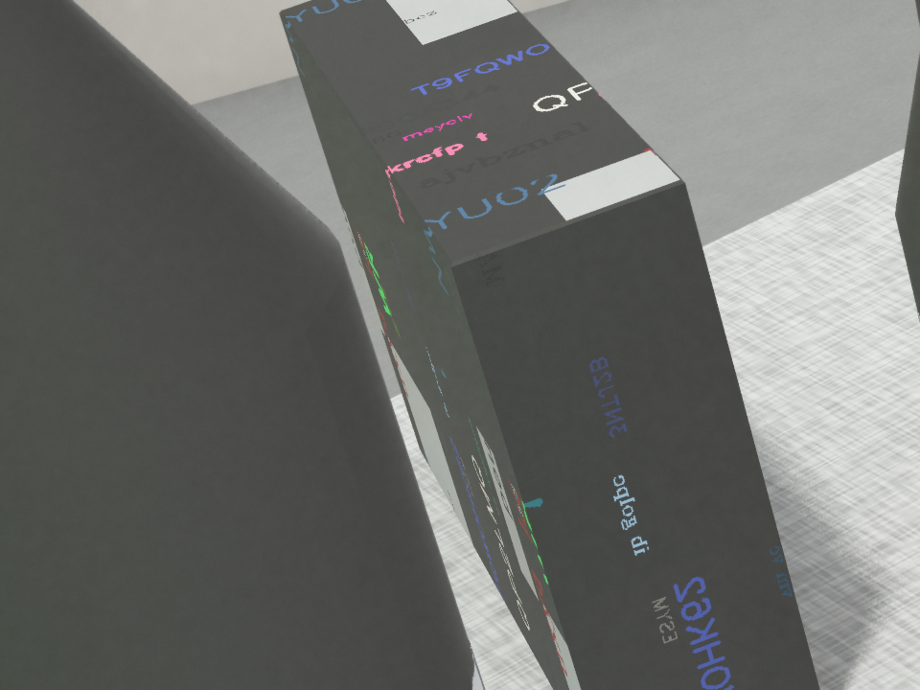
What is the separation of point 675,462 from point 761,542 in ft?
0.106

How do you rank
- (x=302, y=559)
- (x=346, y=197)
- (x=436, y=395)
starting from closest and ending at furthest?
(x=302, y=559) < (x=436, y=395) < (x=346, y=197)

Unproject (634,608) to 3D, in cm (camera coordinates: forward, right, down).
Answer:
(69.5, 4.2, 6.3)

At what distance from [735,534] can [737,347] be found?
0.227m

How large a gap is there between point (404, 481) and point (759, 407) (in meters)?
0.421

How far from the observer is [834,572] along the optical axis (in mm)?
781

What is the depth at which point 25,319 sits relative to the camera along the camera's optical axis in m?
0.422

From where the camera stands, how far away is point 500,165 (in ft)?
2.279

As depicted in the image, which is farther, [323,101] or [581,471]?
[323,101]

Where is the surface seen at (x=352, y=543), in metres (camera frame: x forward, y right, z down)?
(0.449, -0.017, 0.031)

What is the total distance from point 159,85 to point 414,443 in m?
0.479

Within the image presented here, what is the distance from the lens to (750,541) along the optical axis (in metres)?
0.696

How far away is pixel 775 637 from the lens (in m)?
0.707

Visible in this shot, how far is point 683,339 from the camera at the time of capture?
2.203 ft

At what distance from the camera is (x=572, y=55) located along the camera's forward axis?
353.7 centimetres

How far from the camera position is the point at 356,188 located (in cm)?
80.8

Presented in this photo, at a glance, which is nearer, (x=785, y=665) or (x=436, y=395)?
(x=785, y=665)

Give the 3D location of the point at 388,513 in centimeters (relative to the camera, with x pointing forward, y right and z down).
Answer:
(45.8, -1.1, 2.7)

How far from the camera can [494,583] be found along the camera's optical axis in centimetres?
82.2

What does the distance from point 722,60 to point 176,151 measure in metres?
2.981

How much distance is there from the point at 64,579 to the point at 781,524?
0.409 m

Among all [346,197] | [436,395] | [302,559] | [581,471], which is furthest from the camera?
[346,197]
